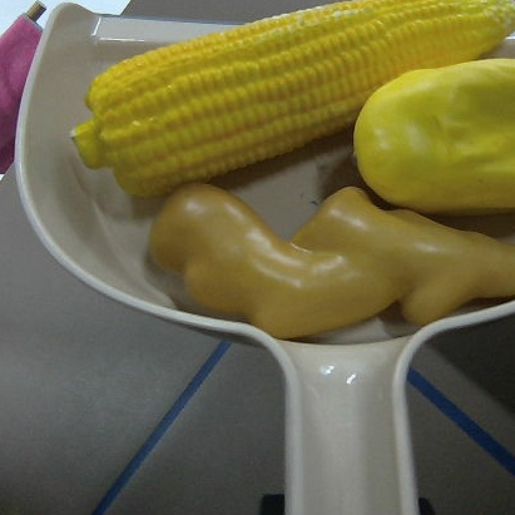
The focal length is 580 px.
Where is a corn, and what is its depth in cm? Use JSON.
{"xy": [199, 108], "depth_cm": 19.9}
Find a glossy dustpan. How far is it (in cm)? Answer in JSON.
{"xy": [347, 442], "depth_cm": 13.9}
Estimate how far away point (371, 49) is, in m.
0.210
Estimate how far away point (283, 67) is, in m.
0.204
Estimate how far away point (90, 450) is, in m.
0.546
